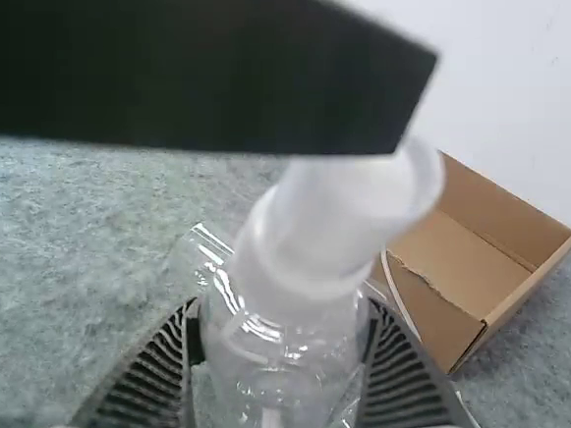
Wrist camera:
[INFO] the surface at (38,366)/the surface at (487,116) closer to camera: The surface at (38,366)
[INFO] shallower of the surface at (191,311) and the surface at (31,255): The surface at (191,311)
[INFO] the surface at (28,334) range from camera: 233 millimetres
